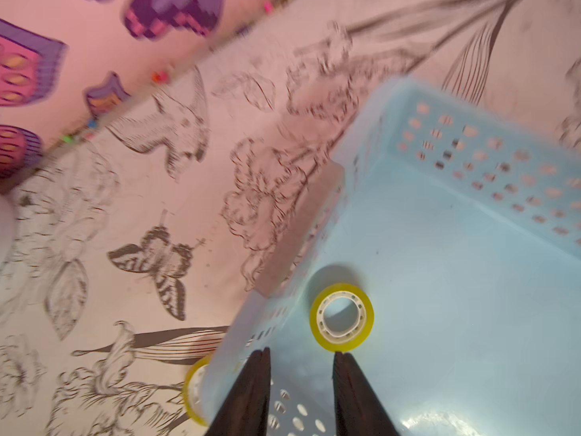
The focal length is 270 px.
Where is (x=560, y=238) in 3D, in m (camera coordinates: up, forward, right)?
(-0.013, 0.181, 0.193)

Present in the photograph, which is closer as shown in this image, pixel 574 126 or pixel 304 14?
pixel 574 126

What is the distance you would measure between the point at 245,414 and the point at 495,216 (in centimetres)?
22.0

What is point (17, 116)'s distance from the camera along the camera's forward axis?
0.273 m

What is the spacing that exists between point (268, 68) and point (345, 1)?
97 mm

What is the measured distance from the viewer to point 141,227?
255mm

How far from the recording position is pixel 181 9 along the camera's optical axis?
0.859ft

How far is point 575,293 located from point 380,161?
16.5cm

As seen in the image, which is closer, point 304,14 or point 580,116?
point 580,116

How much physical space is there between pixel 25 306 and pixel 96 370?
96 millimetres

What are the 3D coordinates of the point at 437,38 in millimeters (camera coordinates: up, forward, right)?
(153, 234, 133)

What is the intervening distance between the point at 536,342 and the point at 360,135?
0.189 m

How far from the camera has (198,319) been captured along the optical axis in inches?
9.11

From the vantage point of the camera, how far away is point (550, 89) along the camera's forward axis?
0.210 metres

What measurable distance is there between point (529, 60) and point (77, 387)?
468mm

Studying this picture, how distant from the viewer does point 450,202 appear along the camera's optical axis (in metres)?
0.207

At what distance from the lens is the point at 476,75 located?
22.3 centimetres

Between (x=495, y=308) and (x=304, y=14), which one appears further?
(x=304, y=14)

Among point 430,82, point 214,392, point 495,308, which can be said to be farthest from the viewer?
point 430,82

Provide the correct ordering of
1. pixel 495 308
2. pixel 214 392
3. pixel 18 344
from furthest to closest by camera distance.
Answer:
pixel 18 344 > pixel 495 308 > pixel 214 392

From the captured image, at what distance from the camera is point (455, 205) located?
20.6 centimetres

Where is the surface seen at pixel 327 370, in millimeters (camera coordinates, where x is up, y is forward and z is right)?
(-109, 204, 29)

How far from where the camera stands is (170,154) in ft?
0.862
